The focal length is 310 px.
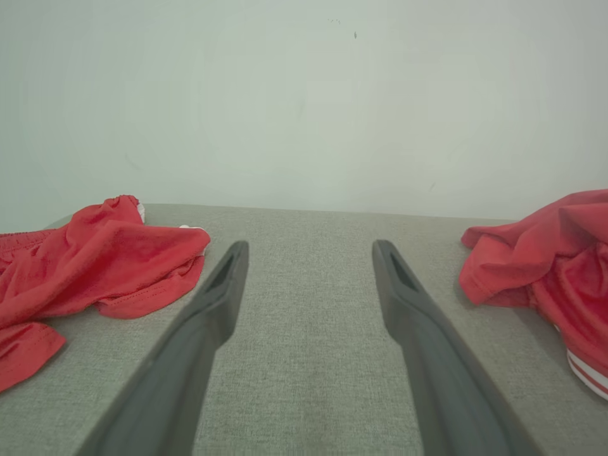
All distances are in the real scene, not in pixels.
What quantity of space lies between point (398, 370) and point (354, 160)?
446 millimetres

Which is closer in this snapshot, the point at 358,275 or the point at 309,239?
the point at 358,275

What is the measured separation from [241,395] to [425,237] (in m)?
0.29

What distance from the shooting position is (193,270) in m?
0.30

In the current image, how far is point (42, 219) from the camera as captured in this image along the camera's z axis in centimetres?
65.5

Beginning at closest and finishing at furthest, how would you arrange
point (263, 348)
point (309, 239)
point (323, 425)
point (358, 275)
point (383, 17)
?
1. point (323, 425)
2. point (263, 348)
3. point (358, 275)
4. point (309, 239)
5. point (383, 17)

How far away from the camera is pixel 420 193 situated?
0.62 m

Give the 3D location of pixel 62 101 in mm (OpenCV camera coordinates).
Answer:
(-433, -229, 553)

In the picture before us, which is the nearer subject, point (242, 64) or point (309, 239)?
point (309, 239)

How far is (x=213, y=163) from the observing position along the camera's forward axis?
0.60 m

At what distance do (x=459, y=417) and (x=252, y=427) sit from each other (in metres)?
0.16

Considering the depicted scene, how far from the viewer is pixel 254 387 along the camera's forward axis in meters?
0.20

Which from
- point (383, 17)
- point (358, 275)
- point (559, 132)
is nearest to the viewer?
point (358, 275)

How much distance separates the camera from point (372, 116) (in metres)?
0.56

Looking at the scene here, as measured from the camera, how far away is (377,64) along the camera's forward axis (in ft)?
1.72

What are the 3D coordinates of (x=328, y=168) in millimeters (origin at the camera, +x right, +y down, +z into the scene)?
(49, -115, 601)

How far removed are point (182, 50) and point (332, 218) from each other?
38.2cm

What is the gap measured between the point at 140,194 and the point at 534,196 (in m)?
0.81

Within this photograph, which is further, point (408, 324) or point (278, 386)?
point (278, 386)

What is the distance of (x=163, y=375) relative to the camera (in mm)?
62

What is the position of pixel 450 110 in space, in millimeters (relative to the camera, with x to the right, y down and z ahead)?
(264, -211, 553)

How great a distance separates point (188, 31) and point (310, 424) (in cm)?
57.9

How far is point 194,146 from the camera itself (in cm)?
58.6
